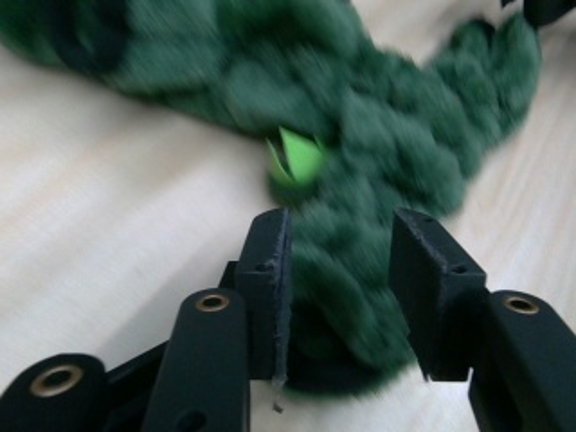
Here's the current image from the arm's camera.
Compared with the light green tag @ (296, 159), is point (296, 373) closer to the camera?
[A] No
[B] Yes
B
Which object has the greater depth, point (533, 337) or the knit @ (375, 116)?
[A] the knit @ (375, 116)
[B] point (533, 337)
A
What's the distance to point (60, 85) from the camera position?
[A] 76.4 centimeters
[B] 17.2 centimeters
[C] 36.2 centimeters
B
